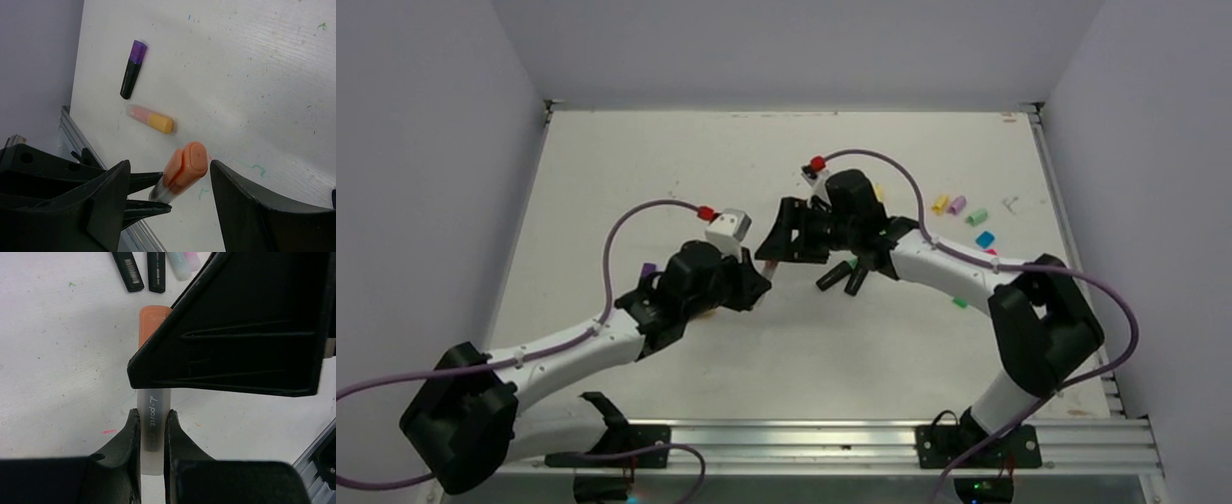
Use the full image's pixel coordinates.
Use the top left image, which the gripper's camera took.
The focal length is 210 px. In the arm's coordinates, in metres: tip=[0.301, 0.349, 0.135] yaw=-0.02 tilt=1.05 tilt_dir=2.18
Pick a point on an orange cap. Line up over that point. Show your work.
Orange cap: at (186, 168)
Going straight down, the gripper lands at: (247, 138)
Offset right in the image ≈ 0.027 m (as if seen from straight overhead; perspective puts the point's pixel left of the landing spot)
Offset up in the image ≈ -0.001 m
Image right, in the arm's axes = (cos(yaw), sin(yaw)) = (cos(-0.02), sin(-0.02)) = (1.000, -0.020)
Image up, in the arm's axes = (-sin(yaw), cos(yaw)) = (0.020, 1.000)
Move = offset right × image right + offset up × image up = 0.027 × (1.000, -0.020) + (-0.001) × (0.020, 1.000) = (0.027, -0.002) m
New position = tip + move = (0.301, 0.349) + (0.027, -0.002) = (0.328, 0.347) m
Length of the move = √(0.027² + (-0.002)²) = 0.027 m
Lined up to begin with (within 0.02 m)? 0.027 ≥ 0.02, so no
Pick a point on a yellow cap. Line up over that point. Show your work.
Yellow cap: at (151, 118)
Going straight down, the gripper lands at: (247, 138)
Offset right in the image ≈ -0.150 m
Offset up in the image ≈ 0.018 m
Image right, in the arm's axes = (cos(yaw), sin(yaw)) = (cos(-0.02), sin(-0.02)) = (1.000, -0.020)
Image up, in the arm's axes = (-sin(yaw), cos(yaw)) = (0.020, 1.000)
Move = offset right × image right + offset up × image up = -0.150 × (1.000, -0.020) + 0.018 × (0.020, 1.000) = (-0.150, 0.021) m
New position = tip + move = (0.301, 0.349) + (-0.150, 0.021) = (0.151, 0.370) m
Length of the move = √((-0.150)² + 0.021²) = 0.151 m
Lined up to begin with (within 0.02 m)? 0.151 ≥ 0.02, so no
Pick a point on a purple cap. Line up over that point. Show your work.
Purple cap: at (138, 51)
Going straight down, the gripper lands at: (247, 138)
Offset right in the image ≈ -0.185 m
Offset up in the image ≈ 0.127 m
Image right, in the arm's axes = (cos(yaw), sin(yaw)) = (cos(-0.02), sin(-0.02)) = (1.000, -0.020)
Image up, in the arm's axes = (-sin(yaw), cos(yaw)) = (0.020, 1.000)
Move = offset right × image right + offset up × image up = -0.185 × (1.000, -0.020) + 0.127 × (0.020, 1.000) = (-0.182, 0.131) m
New position = tip + move = (0.301, 0.349) + (-0.182, 0.131) = (0.119, 0.480) m
Length of the move = √((-0.182)² + 0.131²) = 0.224 m
Lined up to begin with (within 0.02 m)? 0.224 ≥ 0.02, so no
